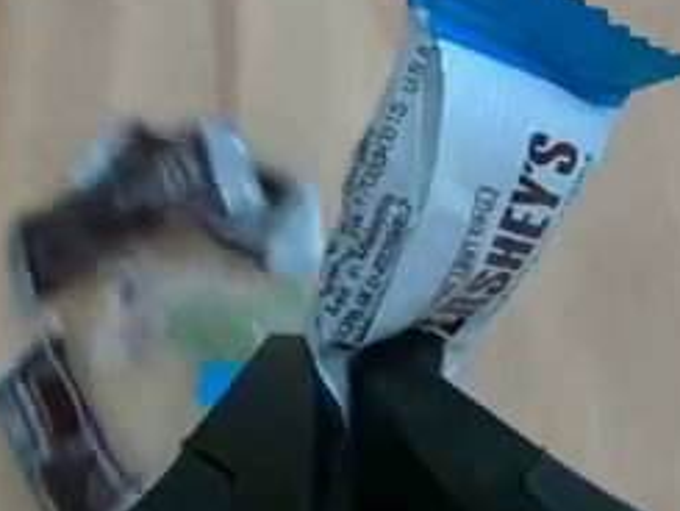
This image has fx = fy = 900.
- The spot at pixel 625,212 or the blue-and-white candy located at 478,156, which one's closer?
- Looks like the blue-and-white candy located at 478,156.
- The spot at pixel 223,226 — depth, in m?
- The depth is 0.259m.
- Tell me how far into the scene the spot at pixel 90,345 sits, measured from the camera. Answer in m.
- 0.261m from the camera.
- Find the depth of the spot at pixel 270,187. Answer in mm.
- The spot at pixel 270,187 sits about 267mm away.
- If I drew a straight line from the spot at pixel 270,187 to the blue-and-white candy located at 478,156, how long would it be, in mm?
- About 175mm apart.
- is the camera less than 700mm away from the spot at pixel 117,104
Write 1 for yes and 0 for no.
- 1
